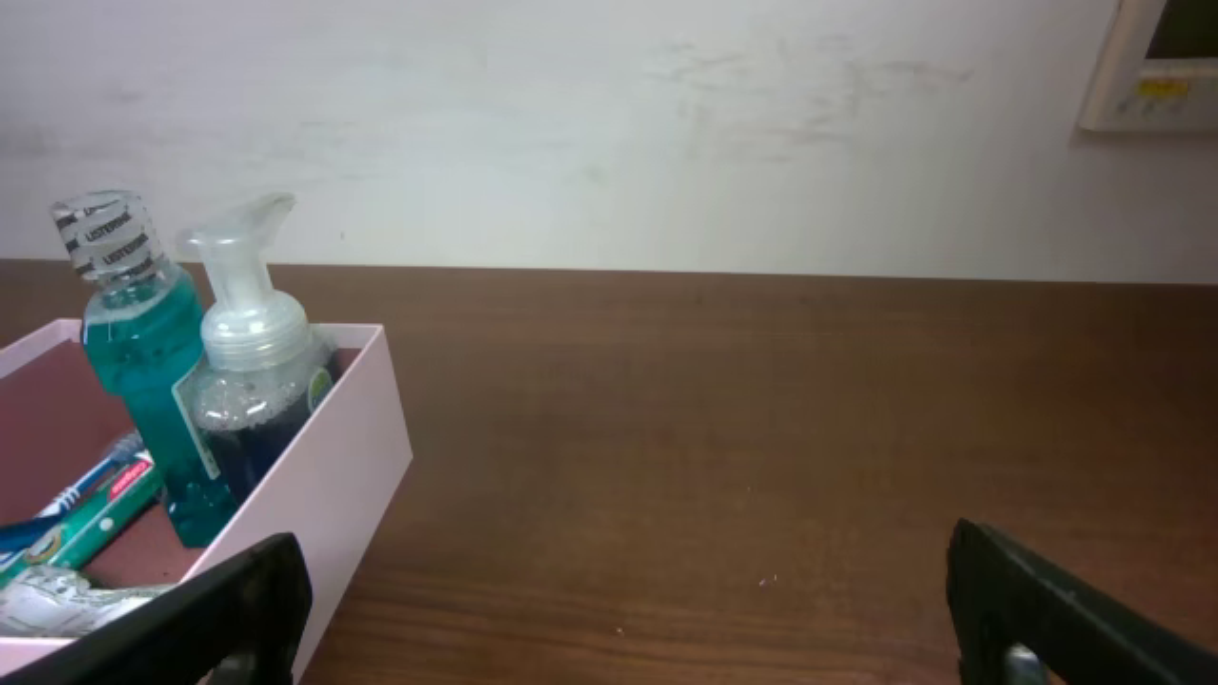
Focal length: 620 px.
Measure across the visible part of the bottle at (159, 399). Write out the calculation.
Real size ≈ 17.4 cm
Edges: (110, 193), (195, 546)
Size in the image = √((195 - 110)² + (546 - 193)²) = 363 px
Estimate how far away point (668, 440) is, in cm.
39.3
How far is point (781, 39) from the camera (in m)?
0.515
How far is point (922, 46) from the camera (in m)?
0.507
